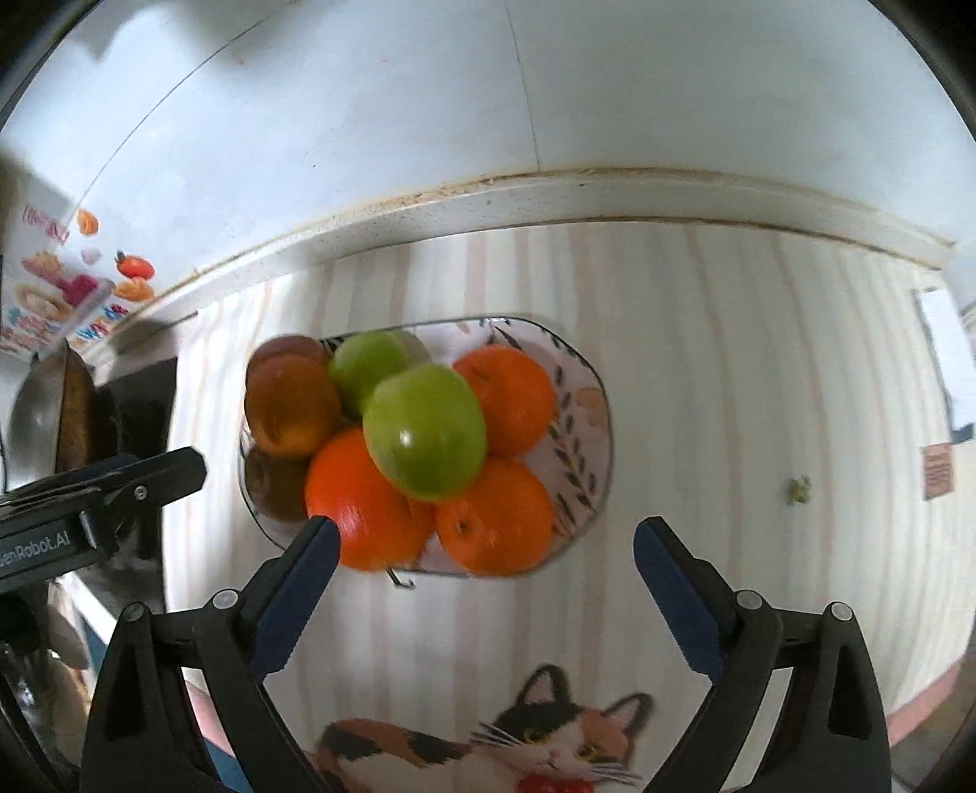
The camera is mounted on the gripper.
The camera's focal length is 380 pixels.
Q: Tell me if the green apple seen at (425,430) is wider than 3.5 inches. True or false?
A: false
Q: What distance is the big orange seen at (384,529) from the camera at? No need to be exact. Tell me briefly.
A: Around 7 inches.
